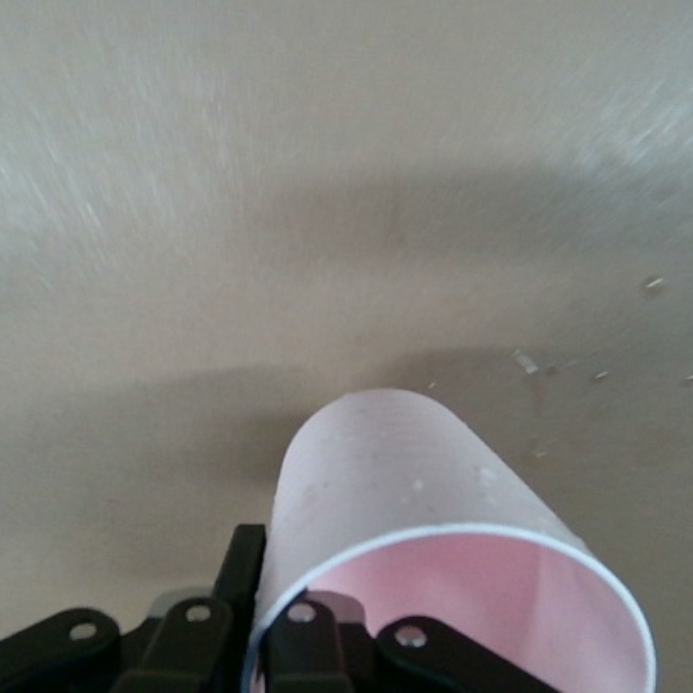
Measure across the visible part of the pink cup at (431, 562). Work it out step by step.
True size: about 6.3 cm
Edges: (263, 565), (598, 561)
Size in the image = sqrt((598 - 263)^2 + (565 - 561)^2) = 335 px
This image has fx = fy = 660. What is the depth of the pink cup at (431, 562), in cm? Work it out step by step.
Depth = focal length * true size / size in the image = 660 * 6.3 / 335 = 12.4 cm
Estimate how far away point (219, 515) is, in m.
0.255
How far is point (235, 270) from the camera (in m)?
0.234
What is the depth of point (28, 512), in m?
0.253
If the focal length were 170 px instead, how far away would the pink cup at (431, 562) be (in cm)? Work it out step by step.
Depth = focal length * true size / size in the image = 170 * 6.3 / 335 = 3.2 cm
